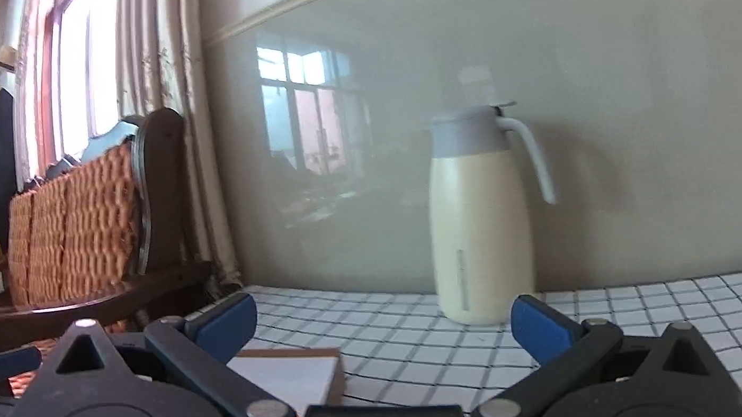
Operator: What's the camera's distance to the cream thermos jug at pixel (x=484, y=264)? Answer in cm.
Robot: 46
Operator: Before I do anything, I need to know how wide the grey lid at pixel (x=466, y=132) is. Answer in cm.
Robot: 5
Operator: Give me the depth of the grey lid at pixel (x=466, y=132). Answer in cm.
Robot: 45
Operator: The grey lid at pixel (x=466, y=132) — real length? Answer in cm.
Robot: 8
